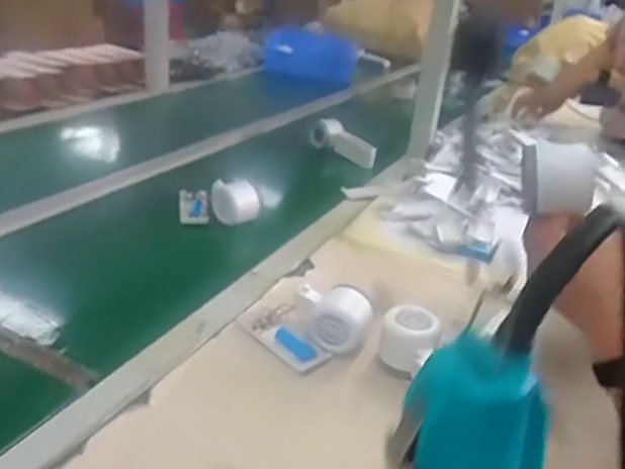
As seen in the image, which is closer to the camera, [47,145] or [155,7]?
[155,7]

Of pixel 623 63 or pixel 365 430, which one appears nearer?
pixel 365 430

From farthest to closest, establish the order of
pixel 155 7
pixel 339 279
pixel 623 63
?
pixel 623 63
pixel 155 7
pixel 339 279

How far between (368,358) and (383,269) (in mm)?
230

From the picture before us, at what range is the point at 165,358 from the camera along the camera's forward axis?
22.46 inches

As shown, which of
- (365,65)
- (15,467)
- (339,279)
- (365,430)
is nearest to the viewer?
(15,467)

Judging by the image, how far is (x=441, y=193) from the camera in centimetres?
96.3

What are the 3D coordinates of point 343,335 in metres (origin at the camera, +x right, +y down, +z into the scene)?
(0.030, 0.098, 0.592)

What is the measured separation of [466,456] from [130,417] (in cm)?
37.6

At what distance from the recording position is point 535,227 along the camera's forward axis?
51.6cm

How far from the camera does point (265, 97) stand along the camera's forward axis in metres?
1.742

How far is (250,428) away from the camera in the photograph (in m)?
0.519

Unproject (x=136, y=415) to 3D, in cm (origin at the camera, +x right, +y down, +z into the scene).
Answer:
(-14.6, 15.0, 50.4)

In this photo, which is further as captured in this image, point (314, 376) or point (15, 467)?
point (314, 376)

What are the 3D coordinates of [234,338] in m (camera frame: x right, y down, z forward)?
(-0.079, 0.105, 0.617)

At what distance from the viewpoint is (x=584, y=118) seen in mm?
1598

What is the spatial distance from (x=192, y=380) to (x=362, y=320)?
0.556ft

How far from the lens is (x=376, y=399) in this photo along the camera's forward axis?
0.570 metres

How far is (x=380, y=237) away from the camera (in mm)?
850

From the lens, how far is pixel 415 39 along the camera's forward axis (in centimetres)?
229.1

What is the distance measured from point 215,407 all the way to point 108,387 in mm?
93

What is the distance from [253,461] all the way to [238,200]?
41.3 centimetres

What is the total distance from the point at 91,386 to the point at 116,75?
3.399ft
